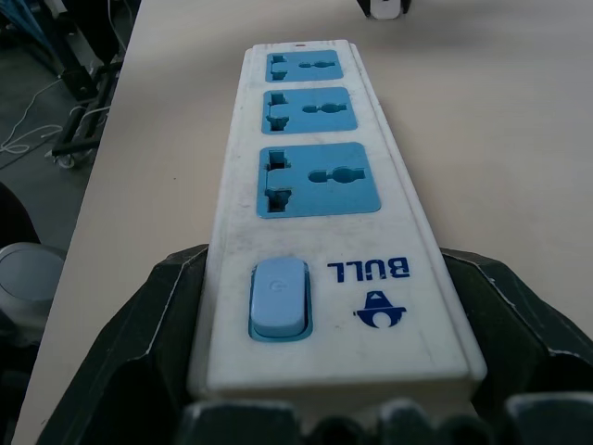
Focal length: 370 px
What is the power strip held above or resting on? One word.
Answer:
Table
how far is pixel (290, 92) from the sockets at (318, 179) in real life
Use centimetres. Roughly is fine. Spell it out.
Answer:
five centimetres
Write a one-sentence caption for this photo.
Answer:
A white power strip sits between the dark jaws of a gripper over a pale tabletop.
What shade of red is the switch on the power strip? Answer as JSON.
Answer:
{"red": false, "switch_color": "light blue"}
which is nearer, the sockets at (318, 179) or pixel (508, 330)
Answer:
pixel (508, 330)
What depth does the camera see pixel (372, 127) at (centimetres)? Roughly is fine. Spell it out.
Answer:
twelve centimetres
